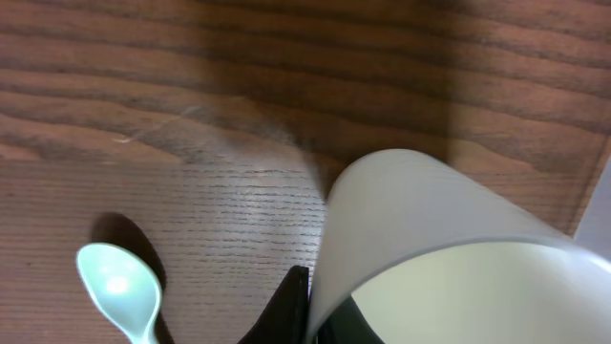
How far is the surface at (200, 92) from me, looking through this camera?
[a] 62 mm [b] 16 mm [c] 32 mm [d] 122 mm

d

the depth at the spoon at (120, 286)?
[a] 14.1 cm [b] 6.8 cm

a

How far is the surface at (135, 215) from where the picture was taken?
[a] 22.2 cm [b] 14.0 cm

b

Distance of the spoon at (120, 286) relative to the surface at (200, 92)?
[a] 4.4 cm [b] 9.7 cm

b

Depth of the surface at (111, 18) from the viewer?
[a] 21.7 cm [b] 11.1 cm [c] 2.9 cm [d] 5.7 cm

b

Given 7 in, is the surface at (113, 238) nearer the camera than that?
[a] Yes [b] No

a

